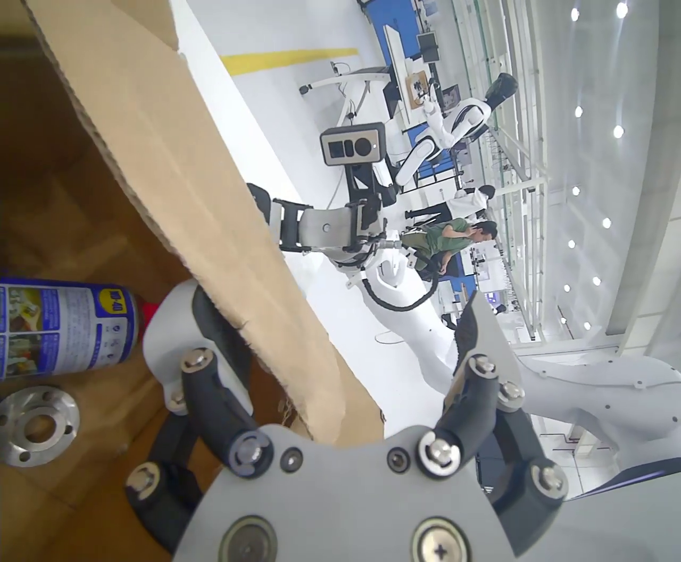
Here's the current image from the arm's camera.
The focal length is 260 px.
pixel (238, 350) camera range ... 10 centimeters
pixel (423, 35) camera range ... 331 centimeters
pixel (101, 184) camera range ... 22 centimeters
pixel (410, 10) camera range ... 407 centimeters
